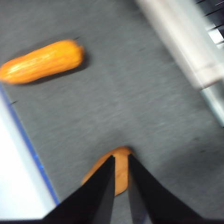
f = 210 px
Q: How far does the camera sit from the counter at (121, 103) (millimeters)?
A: 369mm
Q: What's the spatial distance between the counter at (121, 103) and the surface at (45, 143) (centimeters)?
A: 14.3cm
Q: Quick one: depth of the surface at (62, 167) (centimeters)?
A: 34.1cm
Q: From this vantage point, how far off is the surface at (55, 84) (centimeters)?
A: 36.4cm
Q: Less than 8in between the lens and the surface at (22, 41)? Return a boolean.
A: False
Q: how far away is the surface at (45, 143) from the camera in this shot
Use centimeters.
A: 34.6cm
